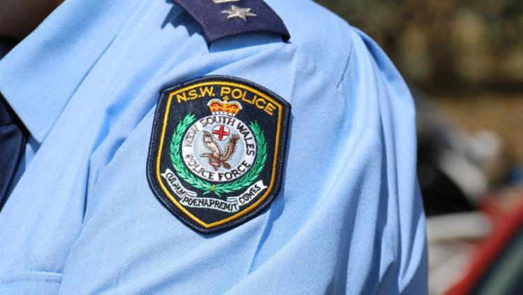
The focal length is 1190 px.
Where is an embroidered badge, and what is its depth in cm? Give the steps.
Pixel: (217, 150)
Edges: (195, 228), (238, 79)
Size in the image = sqrt((238 - 195)**2 + (228 - 79)**2) = 155 px
Actual size ~ 9.6 cm
Depth = focal length * actual size / size in the image = 1190 * 9.6 / 155 = 73.7 cm
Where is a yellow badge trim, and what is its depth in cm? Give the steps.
Pixel: (273, 163)
Edges: (204, 227), (232, 83)
Size in the image = sqrt((232 - 204)**2 + (227 - 83)**2) = 147 px
Actual size ~ 9.2 cm
Depth = focal length * actual size / size in the image = 1190 * 9.2 / 147 = 74.5 cm
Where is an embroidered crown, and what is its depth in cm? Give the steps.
Pixel: (224, 107)
Edges: (207, 104), (240, 109)
Size in the image = sqrt((240 - 207)**2 + (109 - 104)**2) = 33 px
Actual size ~ 2.1 cm
Depth = focal length * actual size / size in the image = 1190 * 2.1 / 33 = 75.7 cm
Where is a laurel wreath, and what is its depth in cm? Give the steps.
Pixel: (205, 184)
Edges: (170, 154), (262, 167)
Size in the image = sqrt((262 - 170)**2 + (167 - 154)**2) = 93 px
Actual size ~ 5.7 cm
Depth = focal length * actual size / size in the image = 1190 * 5.7 / 93 = 72.9 cm
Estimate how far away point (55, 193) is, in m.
0.753
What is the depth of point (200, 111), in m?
0.734
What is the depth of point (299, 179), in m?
0.748
